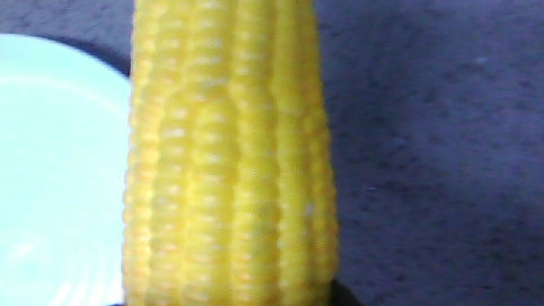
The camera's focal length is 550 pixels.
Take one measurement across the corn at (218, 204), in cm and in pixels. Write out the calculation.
Real size: about 4.2 cm
Edge pixels: (126, 205), (335, 203)
Apparent size = sqrt((335 - 126)^2 + (205 - 203)^2) = 209 px
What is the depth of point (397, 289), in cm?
21.0
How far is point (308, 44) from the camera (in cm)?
11.4
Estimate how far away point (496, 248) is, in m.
0.20
